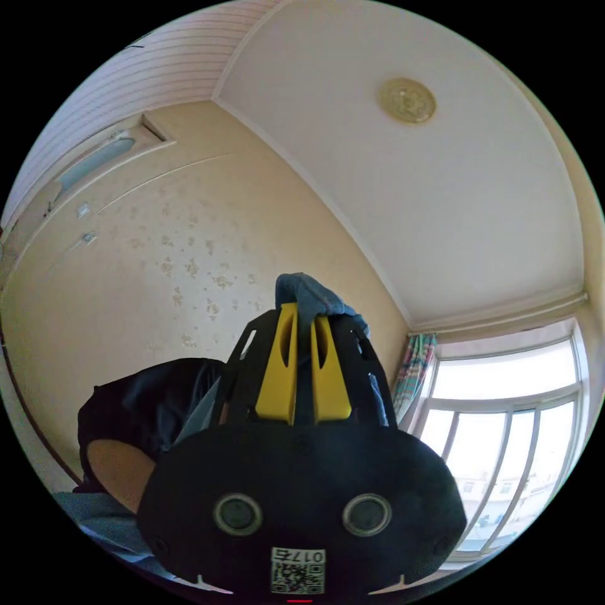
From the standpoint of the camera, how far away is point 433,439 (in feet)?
4.770

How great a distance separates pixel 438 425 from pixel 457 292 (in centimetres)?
178.6

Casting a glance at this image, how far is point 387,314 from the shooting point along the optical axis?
2.233m

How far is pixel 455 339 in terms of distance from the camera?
1.999 meters

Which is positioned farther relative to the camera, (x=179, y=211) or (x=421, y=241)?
(x=421, y=241)

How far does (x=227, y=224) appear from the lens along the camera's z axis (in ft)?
2.471

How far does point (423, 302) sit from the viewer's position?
228.0 cm

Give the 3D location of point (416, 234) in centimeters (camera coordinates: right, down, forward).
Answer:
(111.7, -70.9, 137.6)

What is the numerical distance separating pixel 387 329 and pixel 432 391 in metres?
1.204

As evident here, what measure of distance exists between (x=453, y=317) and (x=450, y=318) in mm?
56

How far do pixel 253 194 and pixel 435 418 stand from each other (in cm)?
304.1

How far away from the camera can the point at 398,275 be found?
2.039 metres

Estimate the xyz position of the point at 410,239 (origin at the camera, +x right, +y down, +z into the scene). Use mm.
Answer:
(1090, -684, 1444)

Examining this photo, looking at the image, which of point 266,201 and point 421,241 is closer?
point 266,201

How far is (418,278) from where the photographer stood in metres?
1.981

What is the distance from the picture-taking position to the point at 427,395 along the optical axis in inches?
78.27

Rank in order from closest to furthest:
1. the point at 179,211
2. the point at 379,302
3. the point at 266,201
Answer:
the point at 179,211 < the point at 266,201 < the point at 379,302

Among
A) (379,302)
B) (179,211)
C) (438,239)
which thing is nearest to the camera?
(179,211)

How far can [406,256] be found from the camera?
5.632 ft

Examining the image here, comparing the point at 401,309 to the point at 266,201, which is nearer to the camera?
the point at 266,201

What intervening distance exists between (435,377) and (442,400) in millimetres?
425

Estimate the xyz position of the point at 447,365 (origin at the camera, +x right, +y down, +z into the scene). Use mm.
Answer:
(2282, 861, 2068)

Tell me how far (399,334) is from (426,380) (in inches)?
32.10
